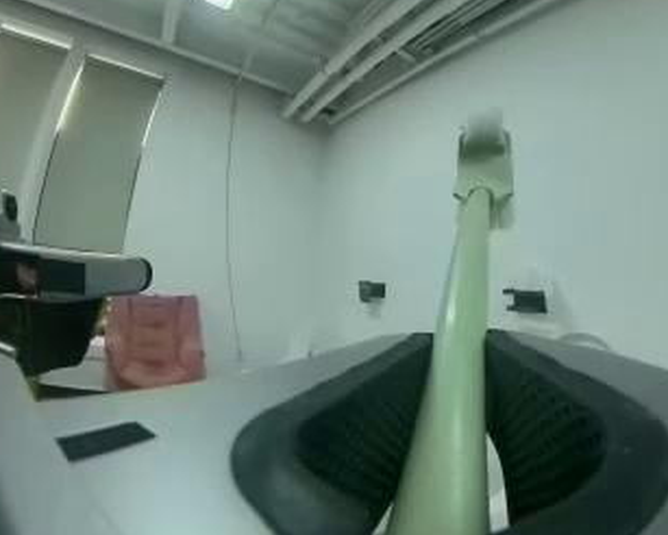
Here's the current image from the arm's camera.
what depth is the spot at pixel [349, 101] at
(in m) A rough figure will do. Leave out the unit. 2.75
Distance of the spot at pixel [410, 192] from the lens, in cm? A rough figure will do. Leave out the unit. 197
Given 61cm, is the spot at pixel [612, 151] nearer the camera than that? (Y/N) N.
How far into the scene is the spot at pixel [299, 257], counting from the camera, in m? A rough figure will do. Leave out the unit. 3.10
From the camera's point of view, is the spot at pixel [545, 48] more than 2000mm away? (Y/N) N.
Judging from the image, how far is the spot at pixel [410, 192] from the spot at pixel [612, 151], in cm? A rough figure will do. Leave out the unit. 124
